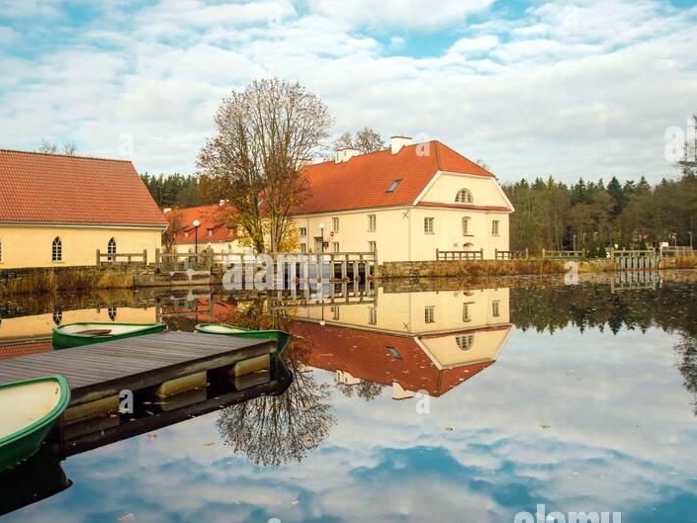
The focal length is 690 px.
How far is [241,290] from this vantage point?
39193 millimetres

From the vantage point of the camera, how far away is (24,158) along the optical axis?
136 feet

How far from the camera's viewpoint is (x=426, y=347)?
52.5ft

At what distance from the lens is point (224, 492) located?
249 inches

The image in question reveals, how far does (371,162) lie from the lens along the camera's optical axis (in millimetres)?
55103

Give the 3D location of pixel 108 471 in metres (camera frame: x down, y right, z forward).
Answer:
(2.26, -2.59, 7.06)

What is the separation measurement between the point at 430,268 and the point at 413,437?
39.8 metres

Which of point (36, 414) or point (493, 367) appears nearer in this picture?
point (36, 414)

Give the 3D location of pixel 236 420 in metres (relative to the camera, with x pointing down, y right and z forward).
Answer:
(2.24, -1.58, 9.44)

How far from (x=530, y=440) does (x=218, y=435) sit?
149 inches

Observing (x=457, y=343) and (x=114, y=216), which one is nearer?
(x=457, y=343)

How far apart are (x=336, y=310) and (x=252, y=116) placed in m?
22.4

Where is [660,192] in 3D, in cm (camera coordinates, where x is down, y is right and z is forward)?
(-747, 3470, 8257)

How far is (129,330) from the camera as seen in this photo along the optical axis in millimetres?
13690

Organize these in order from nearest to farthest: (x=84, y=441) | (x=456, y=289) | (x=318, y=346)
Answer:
1. (x=84, y=441)
2. (x=318, y=346)
3. (x=456, y=289)

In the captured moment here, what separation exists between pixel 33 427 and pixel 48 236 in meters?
35.4

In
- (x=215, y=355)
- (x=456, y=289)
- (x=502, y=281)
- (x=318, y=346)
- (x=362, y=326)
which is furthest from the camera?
(x=502, y=281)

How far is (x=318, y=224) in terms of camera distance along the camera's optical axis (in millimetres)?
55224

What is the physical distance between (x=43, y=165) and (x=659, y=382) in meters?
39.5

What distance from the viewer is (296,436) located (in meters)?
8.45

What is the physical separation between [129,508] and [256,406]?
448 cm

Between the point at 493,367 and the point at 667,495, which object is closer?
the point at 667,495

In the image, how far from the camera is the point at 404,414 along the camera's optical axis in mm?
9417
